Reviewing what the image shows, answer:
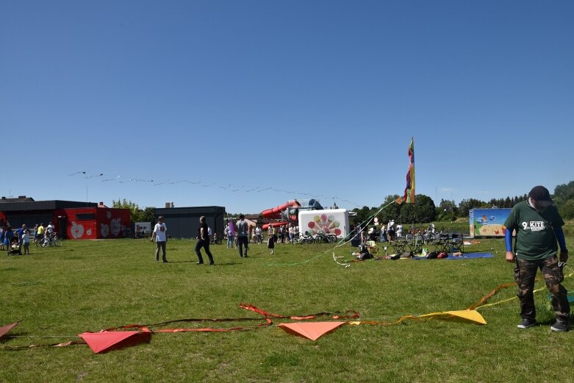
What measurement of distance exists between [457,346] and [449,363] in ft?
1.95

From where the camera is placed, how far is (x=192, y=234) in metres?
40.3

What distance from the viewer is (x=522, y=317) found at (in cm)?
580

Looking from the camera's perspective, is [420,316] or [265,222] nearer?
[420,316]

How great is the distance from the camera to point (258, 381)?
424 cm

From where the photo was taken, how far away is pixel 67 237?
145 feet

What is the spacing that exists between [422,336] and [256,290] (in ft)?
14.9

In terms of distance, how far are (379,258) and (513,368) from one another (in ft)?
42.2

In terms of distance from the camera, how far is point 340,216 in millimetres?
33156

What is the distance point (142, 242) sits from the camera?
35.6 metres

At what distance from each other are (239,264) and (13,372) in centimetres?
1095

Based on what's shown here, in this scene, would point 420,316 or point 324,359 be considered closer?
point 324,359

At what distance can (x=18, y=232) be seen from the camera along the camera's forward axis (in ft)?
81.6

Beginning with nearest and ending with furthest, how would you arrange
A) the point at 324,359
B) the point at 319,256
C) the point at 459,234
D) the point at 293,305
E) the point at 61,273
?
the point at 324,359 → the point at 293,305 → the point at 61,273 → the point at 319,256 → the point at 459,234

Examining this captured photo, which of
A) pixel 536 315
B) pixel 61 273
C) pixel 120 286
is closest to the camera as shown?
pixel 536 315

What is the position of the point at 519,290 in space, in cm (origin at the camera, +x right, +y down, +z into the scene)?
(295, 125, 586)

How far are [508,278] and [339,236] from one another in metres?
22.8

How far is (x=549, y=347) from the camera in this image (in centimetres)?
491

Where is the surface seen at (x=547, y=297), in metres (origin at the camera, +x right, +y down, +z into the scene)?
(3.76, 1.53, 6.67)

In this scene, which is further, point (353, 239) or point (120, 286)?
point (353, 239)

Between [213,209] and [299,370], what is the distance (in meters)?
35.6

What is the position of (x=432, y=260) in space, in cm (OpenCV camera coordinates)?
(490, 233, 1553)

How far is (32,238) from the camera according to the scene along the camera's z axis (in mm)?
37406
